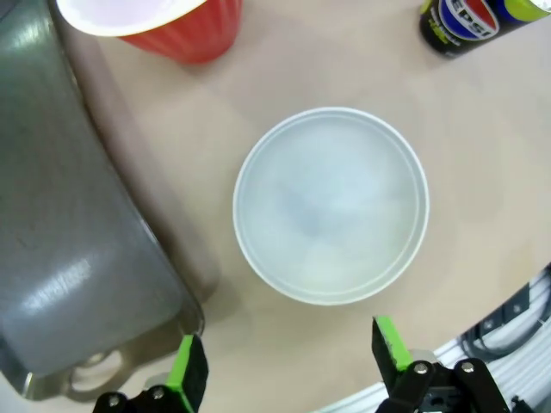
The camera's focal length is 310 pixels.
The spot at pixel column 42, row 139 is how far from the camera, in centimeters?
The depth is 20.3 cm.
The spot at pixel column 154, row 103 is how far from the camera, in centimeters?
The camera is 20.3 cm from the spot at pixel column 154, row 103.
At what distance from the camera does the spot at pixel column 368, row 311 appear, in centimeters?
About 23.0 cm from the camera.
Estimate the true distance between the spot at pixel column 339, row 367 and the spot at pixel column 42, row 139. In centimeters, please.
About 31.5 cm, straight-line.
